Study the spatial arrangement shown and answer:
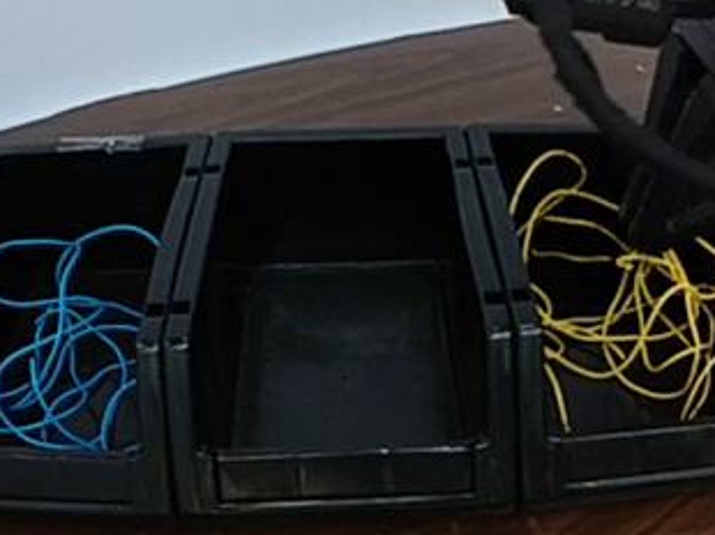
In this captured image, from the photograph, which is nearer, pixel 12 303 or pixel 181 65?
pixel 12 303

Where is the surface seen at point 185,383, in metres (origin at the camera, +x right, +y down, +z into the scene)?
(-0.059, 0.040, 0.261)

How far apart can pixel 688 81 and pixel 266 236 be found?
0.22 m

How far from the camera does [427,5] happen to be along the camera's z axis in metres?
0.67

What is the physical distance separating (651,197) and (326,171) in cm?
16.1

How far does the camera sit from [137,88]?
0.60 metres

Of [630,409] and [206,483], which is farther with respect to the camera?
[630,409]

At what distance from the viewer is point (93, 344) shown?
1.195ft

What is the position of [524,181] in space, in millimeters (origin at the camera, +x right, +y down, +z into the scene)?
(80, -42, 366)

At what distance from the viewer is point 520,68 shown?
0.59m

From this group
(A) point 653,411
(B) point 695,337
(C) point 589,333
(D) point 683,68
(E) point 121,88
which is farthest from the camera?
(E) point 121,88

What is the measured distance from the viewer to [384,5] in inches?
25.62

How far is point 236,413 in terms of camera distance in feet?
1.10

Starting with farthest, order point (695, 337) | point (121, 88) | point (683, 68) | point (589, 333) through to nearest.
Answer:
point (121, 88) → point (589, 333) → point (695, 337) → point (683, 68)

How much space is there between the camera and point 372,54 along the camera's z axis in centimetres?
61.7

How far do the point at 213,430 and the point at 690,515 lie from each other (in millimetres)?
192

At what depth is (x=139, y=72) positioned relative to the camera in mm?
597

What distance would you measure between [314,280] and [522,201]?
11.3cm

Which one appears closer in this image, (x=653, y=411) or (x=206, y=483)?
(x=206, y=483)

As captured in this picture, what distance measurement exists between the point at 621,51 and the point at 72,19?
449 mm

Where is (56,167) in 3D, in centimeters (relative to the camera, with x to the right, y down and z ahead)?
(-15.0, -4.8, 36.5)

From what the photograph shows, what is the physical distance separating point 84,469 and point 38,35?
0.40m

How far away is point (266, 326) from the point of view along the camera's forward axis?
375 mm
